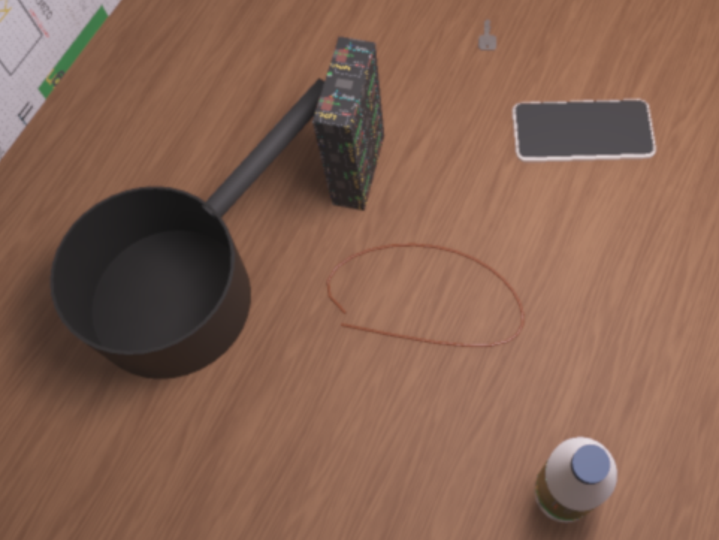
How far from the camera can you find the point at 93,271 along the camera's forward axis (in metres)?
0.91

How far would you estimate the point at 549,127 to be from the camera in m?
0.95

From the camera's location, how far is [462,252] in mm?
906

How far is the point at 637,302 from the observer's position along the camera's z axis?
869 millimetres

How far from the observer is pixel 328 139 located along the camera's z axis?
0.81 m

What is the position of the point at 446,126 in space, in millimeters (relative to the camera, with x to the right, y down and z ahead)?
(99, -164, 967)

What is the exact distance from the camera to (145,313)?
0.90 m

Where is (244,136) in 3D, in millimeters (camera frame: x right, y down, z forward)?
(-129, -151, 981)

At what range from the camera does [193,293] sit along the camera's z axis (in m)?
0.91

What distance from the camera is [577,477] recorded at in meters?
0.67

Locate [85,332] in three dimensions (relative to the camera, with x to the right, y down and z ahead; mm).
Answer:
(-263, 60, 861)

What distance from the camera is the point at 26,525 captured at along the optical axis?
837 millimetres

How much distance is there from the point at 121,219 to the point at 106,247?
0.127 feet
